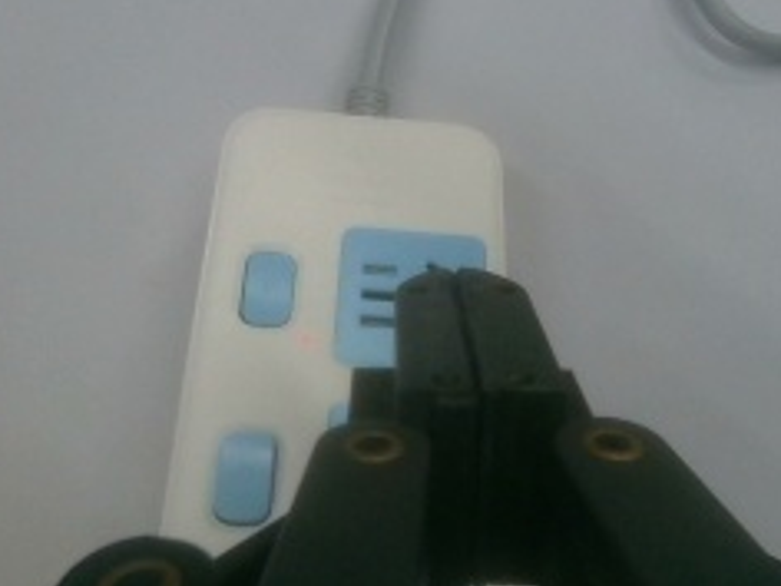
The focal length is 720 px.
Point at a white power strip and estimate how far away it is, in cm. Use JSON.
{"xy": [359, 196], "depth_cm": 17.5}
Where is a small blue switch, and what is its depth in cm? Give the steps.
Position in the image: (246, 461)
Edges: (241, 525), (249, 433)
Span in the image = √((249 − 241)² + (525 − 433)²) = 92 px
Actual span ≈ 1.8 cm
Depth = focal length × actual span / span in the image = 720 × 1.8 / 92 = 14.1 cm
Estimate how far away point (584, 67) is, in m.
0.235
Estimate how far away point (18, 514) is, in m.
0.166
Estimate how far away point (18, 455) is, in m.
0.172
